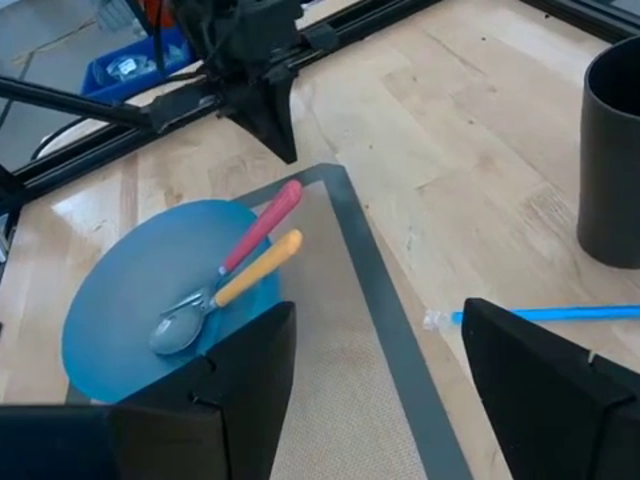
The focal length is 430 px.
Q1. Camera distance of pixel (551, 432) (m)?
A1. approx. 0.068 m

Q2. depth of pixel (630, 96)
Give it in m.
A2. approx. 0.245 m

Q3. Which of pixel (215, 147) and pixel (256, 246) is at the greater distance from the camera?
A3. pixel (215, 147)

Q4. does pixel (559, 140) sit further than 0.5 m away from the lens
A4. no

